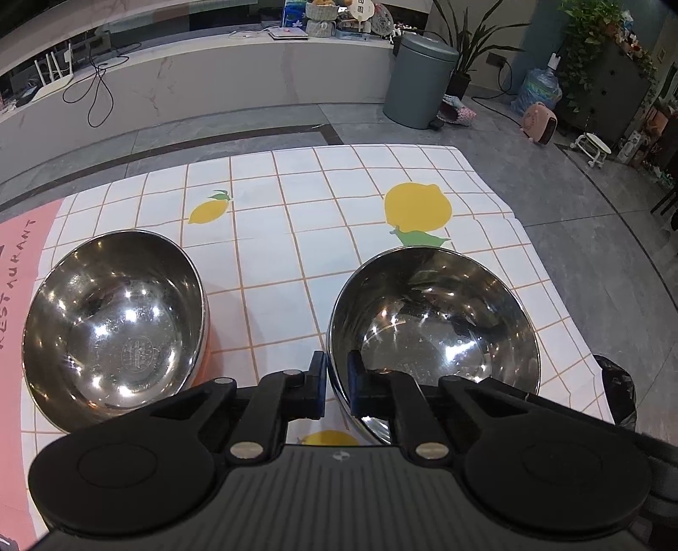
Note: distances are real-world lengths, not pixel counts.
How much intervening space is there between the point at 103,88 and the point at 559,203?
192.5 cm

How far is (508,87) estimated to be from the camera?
5.306 ft

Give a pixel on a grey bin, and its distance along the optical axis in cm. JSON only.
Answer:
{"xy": [420, 81], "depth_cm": 103.7}

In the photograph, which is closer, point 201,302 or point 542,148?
point 201,302

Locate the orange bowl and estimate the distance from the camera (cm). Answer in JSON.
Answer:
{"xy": [112, 314], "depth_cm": 16.0}

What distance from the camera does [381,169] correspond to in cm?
33.8

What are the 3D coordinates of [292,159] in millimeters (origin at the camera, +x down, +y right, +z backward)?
(-136, -52, -326)

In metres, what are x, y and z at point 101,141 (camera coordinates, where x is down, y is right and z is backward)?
(-0.581, -0.974, -0.920)

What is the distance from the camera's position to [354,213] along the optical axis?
290mm

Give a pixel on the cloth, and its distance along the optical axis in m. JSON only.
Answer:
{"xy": [305, 254], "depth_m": 0.256}

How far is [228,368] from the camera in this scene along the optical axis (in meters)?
0.195

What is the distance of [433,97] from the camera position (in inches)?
43.01

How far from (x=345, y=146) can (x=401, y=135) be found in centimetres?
93.5

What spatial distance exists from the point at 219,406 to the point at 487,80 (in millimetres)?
2235

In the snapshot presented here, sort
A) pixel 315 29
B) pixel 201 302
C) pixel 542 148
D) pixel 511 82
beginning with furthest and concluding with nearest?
pixel 511 82
pixel 542 148
pixel 315 29
pixel 201 302

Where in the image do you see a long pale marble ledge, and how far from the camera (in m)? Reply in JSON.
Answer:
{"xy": [212, 81], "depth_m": 0.955}

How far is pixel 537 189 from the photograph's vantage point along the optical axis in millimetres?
1141

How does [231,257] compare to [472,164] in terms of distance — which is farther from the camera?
[472,164]

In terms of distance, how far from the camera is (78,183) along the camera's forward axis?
79.2 centimetres

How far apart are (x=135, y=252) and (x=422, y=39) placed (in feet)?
4.302

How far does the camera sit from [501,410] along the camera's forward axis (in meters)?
0.076
